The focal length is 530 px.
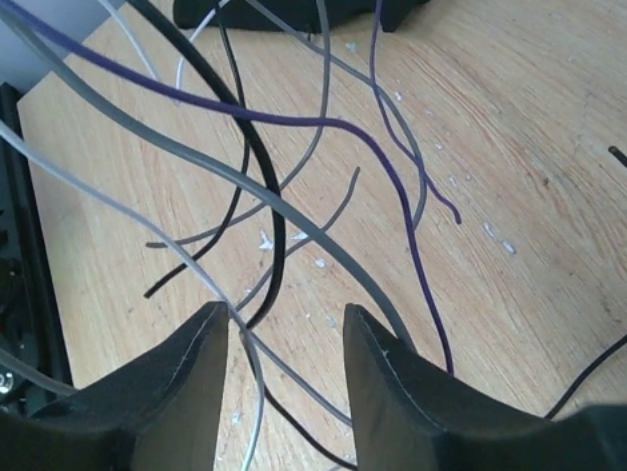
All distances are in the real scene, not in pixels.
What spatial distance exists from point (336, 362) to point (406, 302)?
0.052 metres

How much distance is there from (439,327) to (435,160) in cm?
10.4

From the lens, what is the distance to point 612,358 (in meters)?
0.239

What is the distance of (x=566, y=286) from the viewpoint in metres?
0.260

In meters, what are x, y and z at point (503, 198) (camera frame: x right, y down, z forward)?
(0.105, -0.021, 0.294)

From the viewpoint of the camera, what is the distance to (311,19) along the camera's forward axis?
0.410 m

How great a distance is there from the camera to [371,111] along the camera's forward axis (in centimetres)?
36.0

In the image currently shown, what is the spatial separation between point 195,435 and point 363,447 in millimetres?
34

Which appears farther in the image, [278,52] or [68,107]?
[68,107]

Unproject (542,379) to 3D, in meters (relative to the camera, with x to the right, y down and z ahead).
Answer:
(0.109, 0.068, 0.248)

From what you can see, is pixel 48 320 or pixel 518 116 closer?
pixel 518 116

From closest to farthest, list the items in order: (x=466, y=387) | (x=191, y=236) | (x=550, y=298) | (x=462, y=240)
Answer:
(x=466, y=387), (x=550, y=298), (x=462, y=240), (x=191, y=236)

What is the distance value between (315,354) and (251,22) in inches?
11.44

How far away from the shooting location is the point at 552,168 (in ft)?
0.945

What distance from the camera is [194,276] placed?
372 millimetres

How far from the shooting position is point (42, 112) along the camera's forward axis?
0.569 meters

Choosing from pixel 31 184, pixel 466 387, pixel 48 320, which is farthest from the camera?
pixel 31 184

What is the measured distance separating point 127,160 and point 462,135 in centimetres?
29.2

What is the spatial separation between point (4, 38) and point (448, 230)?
0.598 metres

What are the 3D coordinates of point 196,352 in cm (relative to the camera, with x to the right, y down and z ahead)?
(-2.3, 2.3, 10.0)

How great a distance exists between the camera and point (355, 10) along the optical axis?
0.384m

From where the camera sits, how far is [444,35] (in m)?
0.359

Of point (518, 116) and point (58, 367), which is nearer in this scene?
point (518, 116)
